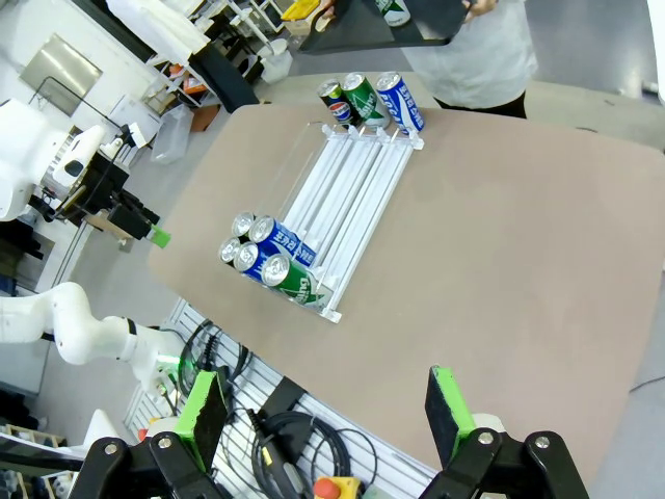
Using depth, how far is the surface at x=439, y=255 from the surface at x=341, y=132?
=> 0.383 metres
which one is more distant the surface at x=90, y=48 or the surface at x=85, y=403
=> the surface at x=90, y=48
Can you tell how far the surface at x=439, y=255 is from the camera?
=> 0.589 metres
